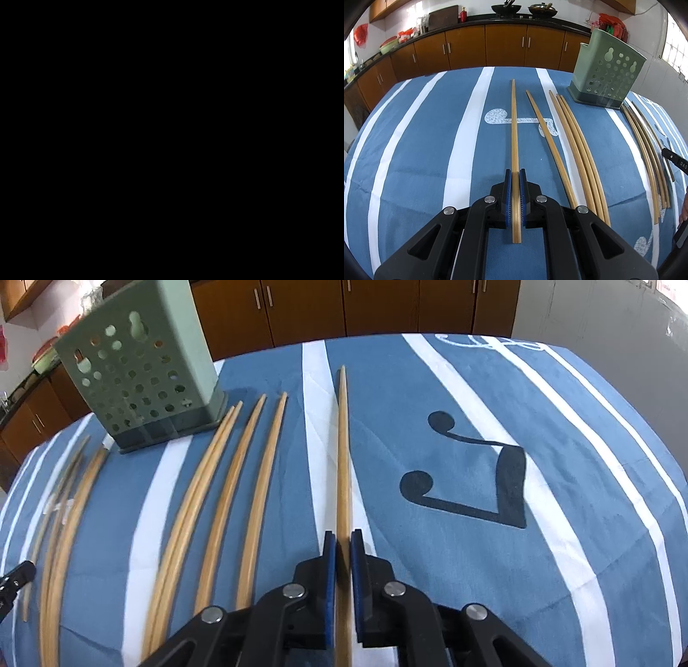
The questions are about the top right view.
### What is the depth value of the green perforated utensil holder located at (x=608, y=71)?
It's about 16.5 cm away.

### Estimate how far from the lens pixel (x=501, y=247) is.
Close to 8.7 cm.

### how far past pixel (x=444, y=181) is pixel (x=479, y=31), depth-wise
75.0 cm, approximately.

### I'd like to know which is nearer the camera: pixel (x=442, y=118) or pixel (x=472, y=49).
Pixel (x=442, y=118), I think.

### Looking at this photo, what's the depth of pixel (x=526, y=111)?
I'd say 19.7 cm.

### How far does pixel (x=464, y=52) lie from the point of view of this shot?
The camera is 101.4 cm from pixel (x=464, y=52).

